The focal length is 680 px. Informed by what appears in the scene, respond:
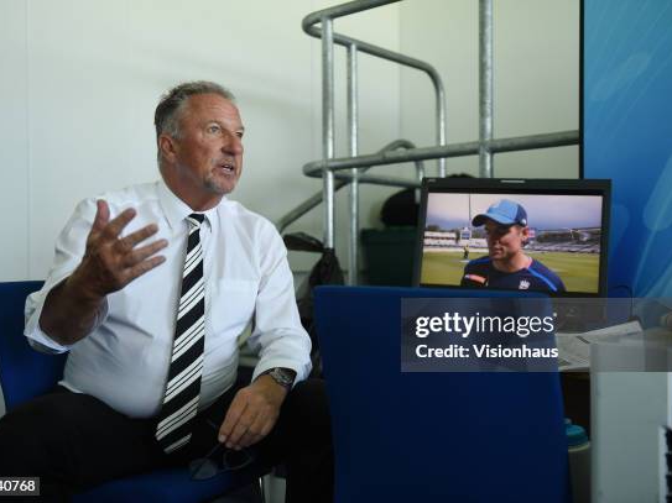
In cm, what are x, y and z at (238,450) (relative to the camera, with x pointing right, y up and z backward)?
(-20, -40, -136)

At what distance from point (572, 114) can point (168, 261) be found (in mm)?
2458

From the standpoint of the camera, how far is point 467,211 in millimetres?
1772

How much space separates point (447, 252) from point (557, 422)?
0.88 meters

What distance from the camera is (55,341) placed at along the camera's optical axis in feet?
4.31

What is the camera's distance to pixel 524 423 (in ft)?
3.06

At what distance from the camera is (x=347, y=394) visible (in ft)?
3.53

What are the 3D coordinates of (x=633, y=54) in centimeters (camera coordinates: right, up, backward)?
(78, 52, -179)

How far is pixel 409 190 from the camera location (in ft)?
11.8

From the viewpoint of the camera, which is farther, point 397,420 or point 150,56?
point 150,56

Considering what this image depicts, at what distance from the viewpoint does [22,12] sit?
2.34 meters

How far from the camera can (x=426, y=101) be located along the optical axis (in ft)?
12.7

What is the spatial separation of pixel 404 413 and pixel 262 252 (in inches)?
29.9

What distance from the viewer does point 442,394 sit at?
0.98 metres

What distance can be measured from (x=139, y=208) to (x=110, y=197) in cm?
7

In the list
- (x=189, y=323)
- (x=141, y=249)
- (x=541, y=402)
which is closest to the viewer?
(x=541, y=402)

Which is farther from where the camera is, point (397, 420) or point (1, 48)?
point (1, 48)

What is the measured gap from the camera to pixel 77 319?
1.27 metres

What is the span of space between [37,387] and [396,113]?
2.93m

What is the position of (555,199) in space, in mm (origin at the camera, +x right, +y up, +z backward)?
(549, 130, -1711)

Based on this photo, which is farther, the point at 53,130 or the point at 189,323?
the point at 53,130

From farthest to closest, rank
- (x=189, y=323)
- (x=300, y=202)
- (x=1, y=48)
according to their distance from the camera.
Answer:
1. (x=300, y=202)
2. (x=1, y=48)
3. (x=189, y=323)

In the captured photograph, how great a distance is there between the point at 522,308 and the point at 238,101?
7.98 feet
